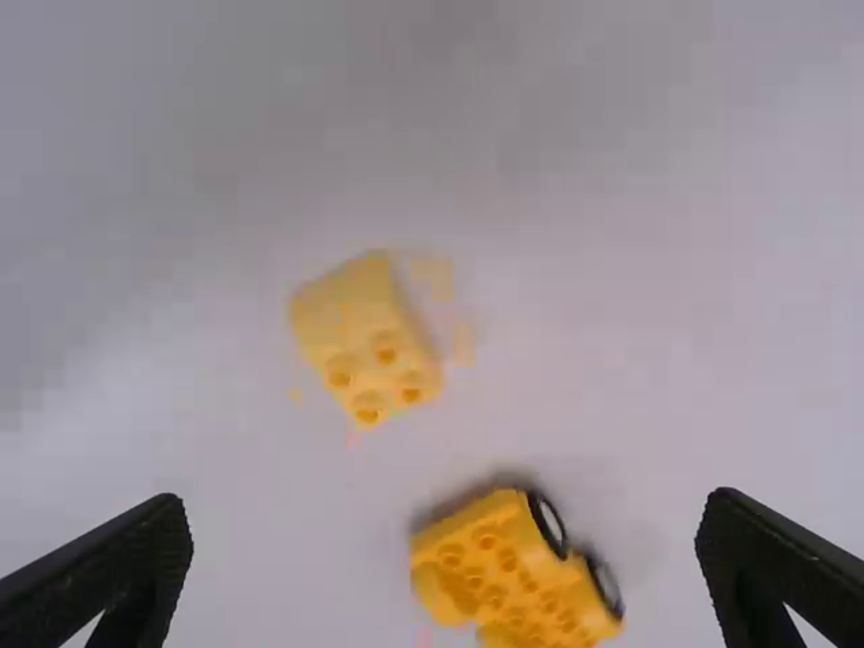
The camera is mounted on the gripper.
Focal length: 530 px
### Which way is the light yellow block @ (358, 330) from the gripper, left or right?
left

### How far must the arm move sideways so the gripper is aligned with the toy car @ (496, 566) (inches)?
right by 0.8 inches

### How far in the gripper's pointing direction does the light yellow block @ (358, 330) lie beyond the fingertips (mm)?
67 millimetres

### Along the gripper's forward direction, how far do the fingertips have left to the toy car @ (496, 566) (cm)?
7.1 centimetres

